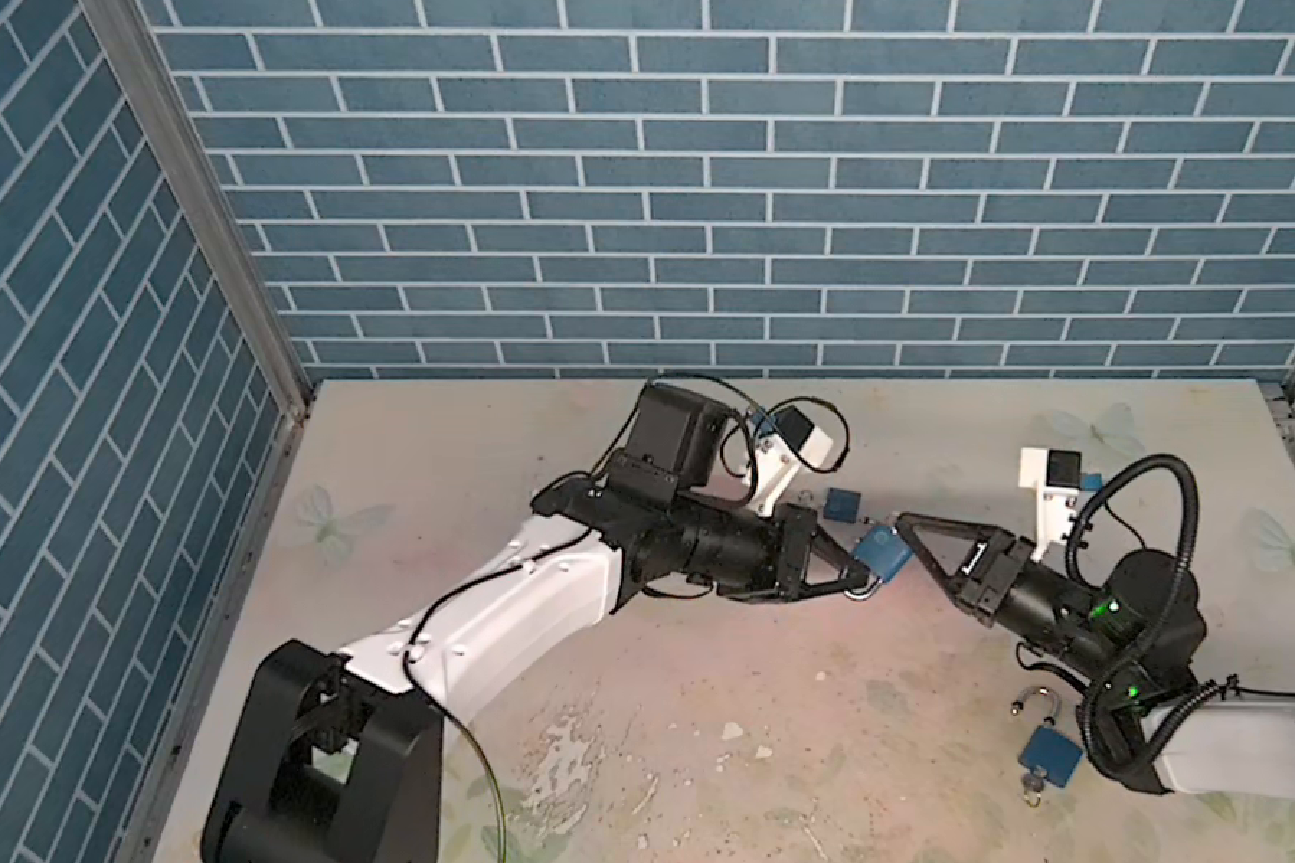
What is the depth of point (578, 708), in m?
0.979
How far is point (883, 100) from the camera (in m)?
0.990
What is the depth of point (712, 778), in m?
0.936
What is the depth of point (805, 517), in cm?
76.6
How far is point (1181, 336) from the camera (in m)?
1.223
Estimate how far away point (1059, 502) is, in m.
0.813
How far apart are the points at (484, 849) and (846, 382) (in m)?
0.648
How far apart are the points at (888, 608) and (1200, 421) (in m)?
0.465
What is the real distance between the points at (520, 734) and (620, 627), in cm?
13.7
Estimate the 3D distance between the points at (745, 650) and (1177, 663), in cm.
42.1
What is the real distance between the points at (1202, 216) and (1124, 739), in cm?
61.7
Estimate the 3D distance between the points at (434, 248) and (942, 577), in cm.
65.8
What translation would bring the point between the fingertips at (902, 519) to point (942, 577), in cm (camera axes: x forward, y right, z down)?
-3.4, 2.6, 4.3
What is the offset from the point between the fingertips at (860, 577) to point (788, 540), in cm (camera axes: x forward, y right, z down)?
-8.1, -5.9, -3.3
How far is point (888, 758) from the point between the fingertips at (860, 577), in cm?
21.3
